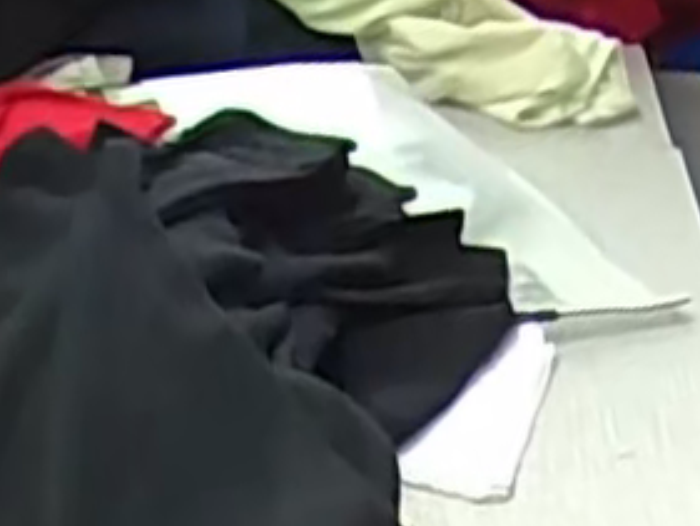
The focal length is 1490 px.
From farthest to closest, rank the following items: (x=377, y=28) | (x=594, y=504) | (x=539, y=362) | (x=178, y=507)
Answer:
(x=377, y=28) > (x=539, y=362) > (x=594, y=504) > (x=178, y=507)

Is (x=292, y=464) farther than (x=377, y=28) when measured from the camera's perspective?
No

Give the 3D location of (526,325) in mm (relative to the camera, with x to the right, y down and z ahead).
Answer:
(99, 35, 834)

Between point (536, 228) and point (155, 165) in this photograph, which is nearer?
point (155, 165)

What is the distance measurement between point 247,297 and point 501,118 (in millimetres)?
568

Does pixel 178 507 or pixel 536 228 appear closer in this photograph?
pixel 178 507

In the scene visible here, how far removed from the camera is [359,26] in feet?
4.03

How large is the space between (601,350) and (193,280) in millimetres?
307

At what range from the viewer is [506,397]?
0.78 metres

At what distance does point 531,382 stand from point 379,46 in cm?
49.7

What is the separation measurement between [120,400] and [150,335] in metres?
0.05

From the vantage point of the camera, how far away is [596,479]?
0.72 meters

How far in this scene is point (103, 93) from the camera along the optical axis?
107.6cm

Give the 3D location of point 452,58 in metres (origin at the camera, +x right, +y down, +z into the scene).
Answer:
(0.084, -0.168, 1.218)

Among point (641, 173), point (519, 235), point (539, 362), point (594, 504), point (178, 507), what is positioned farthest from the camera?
point (641, 173)

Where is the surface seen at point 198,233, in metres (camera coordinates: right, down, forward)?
(-0.070, -0.014, 0.694)

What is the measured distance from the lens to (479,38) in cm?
123.6

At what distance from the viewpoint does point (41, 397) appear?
0.52m

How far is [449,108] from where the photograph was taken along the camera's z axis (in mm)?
1207

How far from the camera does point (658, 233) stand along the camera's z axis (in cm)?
98.3

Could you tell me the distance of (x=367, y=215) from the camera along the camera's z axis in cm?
85.6

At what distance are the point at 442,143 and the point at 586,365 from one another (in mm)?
278

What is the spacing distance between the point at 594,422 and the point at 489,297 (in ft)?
0.36
